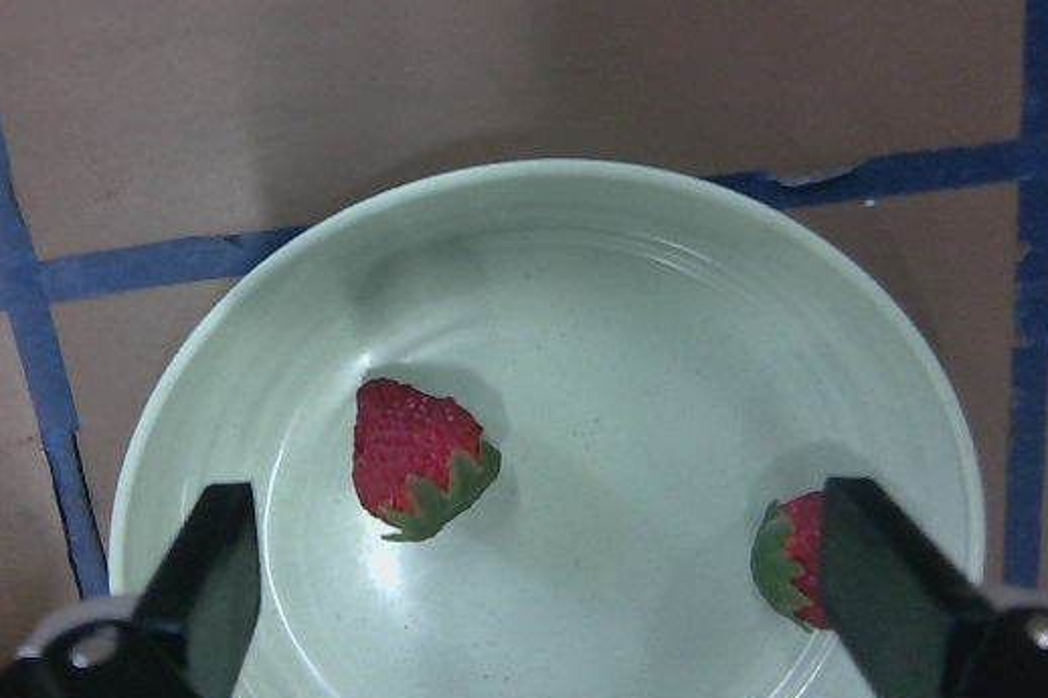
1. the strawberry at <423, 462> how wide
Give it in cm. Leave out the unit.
2.9
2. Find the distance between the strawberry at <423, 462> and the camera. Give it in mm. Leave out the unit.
198
